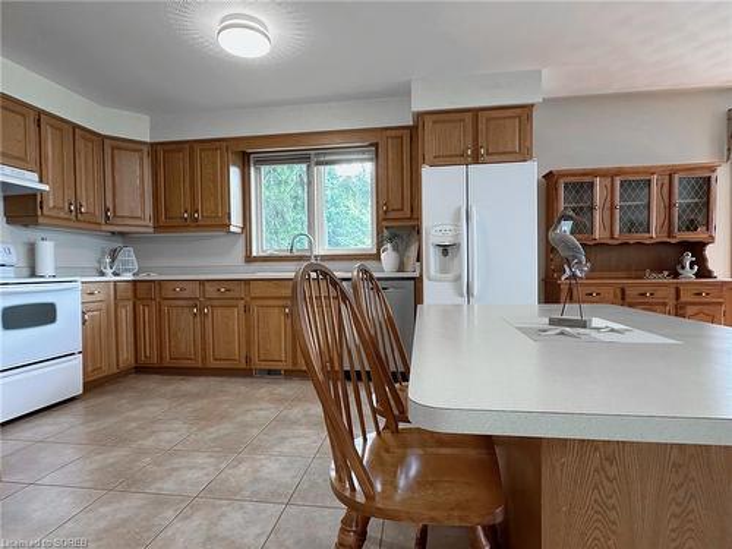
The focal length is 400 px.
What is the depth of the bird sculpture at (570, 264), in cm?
117.4
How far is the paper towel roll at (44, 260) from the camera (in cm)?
319.1
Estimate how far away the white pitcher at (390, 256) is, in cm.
366.0
